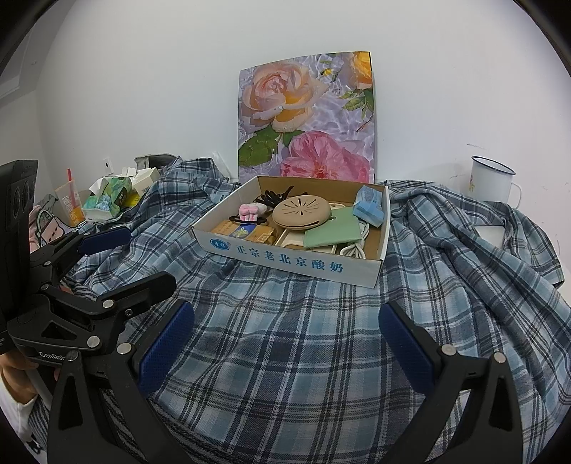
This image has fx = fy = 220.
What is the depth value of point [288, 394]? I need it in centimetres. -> Roughly 13.4 cm from the viewpoint.
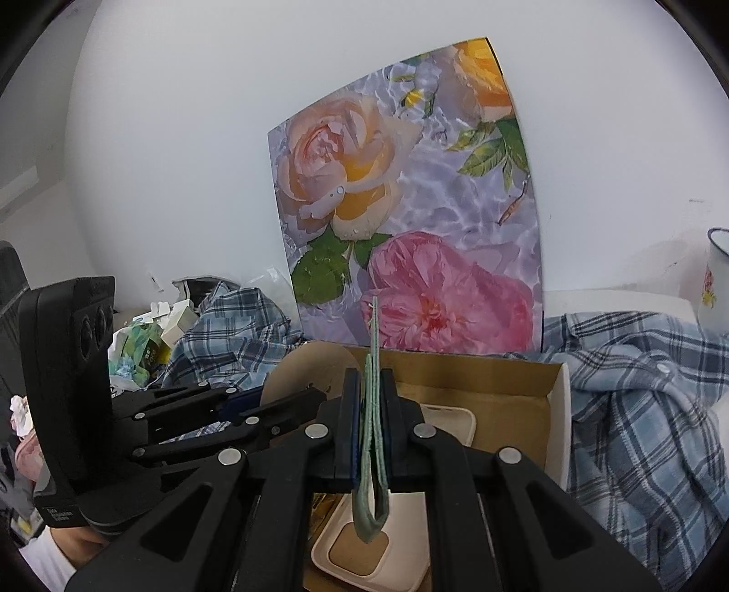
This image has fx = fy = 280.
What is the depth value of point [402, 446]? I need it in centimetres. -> Roughly 7.5 cm from the viewpoint.
